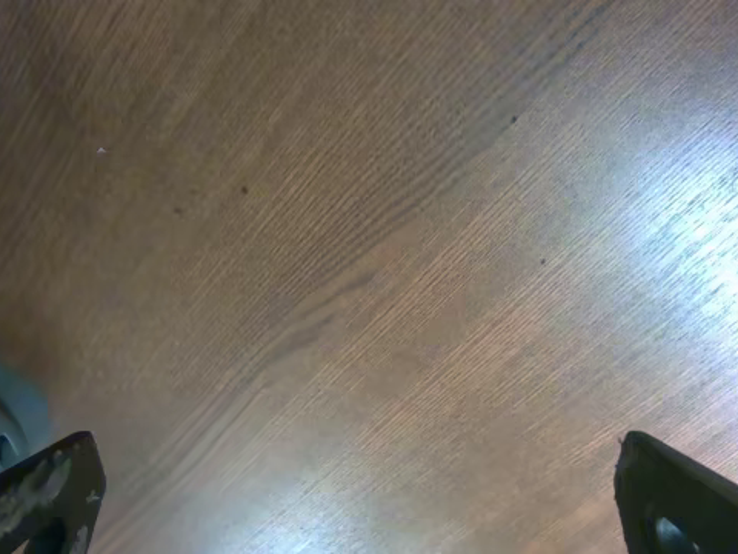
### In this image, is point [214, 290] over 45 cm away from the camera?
No.

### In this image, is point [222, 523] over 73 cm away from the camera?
No.

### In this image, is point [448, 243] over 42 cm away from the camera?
No.

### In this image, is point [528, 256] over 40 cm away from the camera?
No.

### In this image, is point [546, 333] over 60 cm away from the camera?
No.

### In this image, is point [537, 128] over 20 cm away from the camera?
Yes.

